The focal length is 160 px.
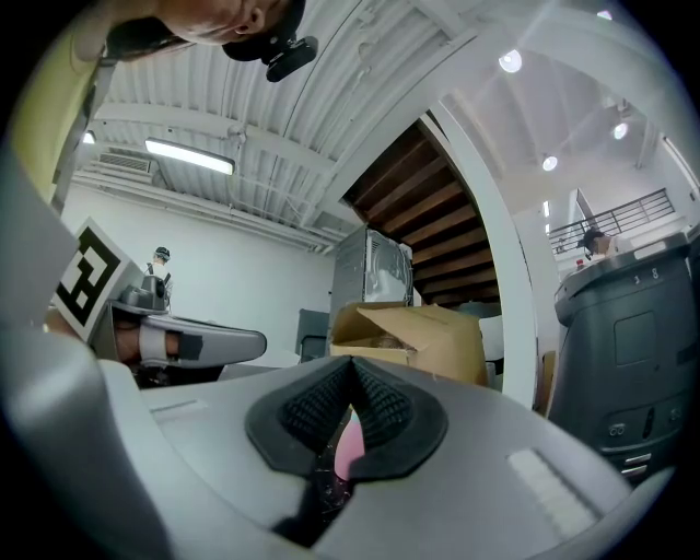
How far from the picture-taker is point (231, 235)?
2302 mm

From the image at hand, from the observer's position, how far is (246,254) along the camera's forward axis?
239.0cm

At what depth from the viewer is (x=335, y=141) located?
54.58 inches

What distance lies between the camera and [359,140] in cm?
117.3

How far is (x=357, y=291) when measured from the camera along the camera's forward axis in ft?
3.847

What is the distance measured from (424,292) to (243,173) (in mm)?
3004

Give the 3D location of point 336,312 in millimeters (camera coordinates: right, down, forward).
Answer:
(-124, 284, 1356)

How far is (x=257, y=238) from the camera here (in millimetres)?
2537

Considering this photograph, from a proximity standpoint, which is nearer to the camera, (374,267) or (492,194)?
(492,194)

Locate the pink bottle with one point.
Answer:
[348, 450]

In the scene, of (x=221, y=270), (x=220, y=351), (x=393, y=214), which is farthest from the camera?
(x=221, y=270)

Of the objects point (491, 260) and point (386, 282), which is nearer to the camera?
point (386, 282)

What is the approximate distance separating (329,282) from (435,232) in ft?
6.782

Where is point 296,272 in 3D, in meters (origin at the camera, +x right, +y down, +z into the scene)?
(-0.945, -0.092, 2.800)

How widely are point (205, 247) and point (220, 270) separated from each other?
1.493 feet

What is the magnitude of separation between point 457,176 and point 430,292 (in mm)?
1564

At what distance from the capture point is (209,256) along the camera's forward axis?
206.0 centimetres

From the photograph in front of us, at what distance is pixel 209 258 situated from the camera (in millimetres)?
2054
